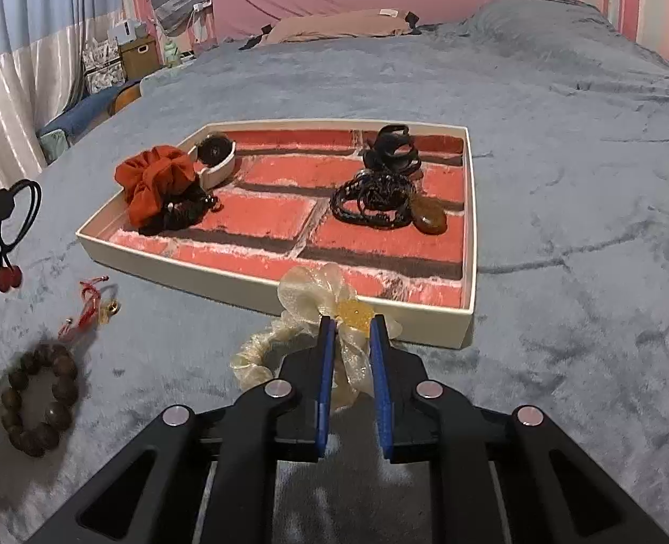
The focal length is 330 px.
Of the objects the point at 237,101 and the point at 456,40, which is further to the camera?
the point at 456,40

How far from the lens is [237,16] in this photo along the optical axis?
1351 millimetres

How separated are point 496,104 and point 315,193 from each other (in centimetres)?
37.5

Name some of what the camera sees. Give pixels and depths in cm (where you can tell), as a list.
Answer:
- white bangle (220, 167)
- red string charm (95, 303)
- amber pendant (430, 218): 23.5 cm
- black elastic hair tie (23, 210)
- wooden bead bracelet (40, 408)
- red scrunchie (156, 183): 25.5 cm

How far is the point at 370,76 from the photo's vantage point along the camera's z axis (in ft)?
1.895

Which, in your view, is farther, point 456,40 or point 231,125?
point 456,40

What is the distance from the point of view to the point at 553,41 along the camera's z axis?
57.5cm

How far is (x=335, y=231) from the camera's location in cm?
25.3

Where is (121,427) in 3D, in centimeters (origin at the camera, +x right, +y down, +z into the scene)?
(-12.5, 9.4, 14.9)

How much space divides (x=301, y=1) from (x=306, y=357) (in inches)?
72.54

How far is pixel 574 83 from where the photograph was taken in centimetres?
47.9

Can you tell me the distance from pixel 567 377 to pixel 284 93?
23.91 inches

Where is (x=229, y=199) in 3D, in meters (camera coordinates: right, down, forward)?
(-0.103, -0.069, 0.304)

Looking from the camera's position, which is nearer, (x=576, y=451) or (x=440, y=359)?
(x=576, y=451)

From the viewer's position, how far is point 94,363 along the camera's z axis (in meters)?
0.181

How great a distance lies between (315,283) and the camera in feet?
0.431

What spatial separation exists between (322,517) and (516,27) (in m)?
1.352

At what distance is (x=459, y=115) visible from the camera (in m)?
0.409
